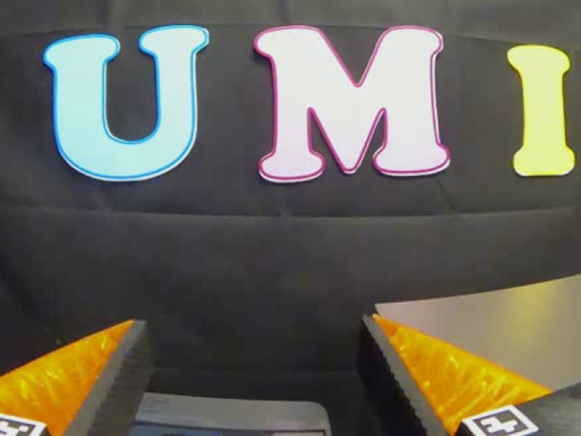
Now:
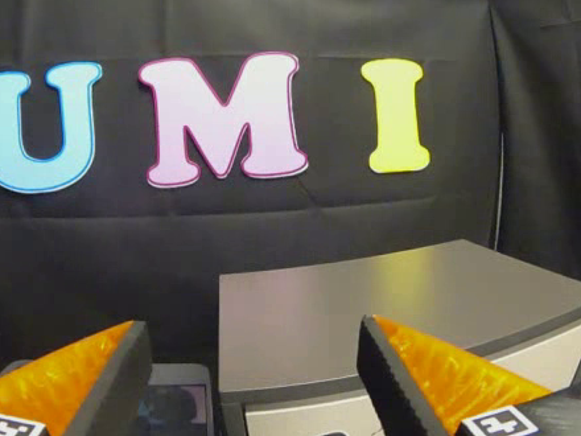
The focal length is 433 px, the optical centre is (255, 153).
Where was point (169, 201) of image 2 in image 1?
[283, 198]
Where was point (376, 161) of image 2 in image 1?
[521, 162]
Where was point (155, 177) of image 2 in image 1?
[269, 168]
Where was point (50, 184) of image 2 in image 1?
[139, 171]
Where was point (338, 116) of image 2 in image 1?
[483, 107]
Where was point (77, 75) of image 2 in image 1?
[177, 41]
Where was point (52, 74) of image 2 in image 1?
[146, 39]
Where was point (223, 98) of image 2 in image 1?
[356, 77]
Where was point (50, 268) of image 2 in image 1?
[130, 271]
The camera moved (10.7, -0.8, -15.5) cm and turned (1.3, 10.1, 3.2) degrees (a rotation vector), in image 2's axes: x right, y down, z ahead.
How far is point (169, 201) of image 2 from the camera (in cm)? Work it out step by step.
Match in image 1: (283, 198)
Lens distortion: too large to triangulate
Depth ≈ 90.7 cm
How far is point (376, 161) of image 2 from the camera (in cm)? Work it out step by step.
Match in image 1: (521, 162)
Lens distortion: too large to triangulate
Depth ≈ 97.6 cm
